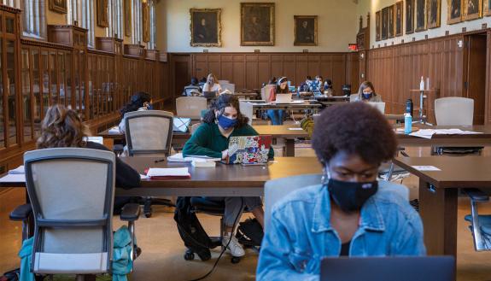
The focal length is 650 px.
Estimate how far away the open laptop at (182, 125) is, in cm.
768.8
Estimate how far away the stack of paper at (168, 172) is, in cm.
435.7
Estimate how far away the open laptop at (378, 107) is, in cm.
929.7
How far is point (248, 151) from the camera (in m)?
4.750
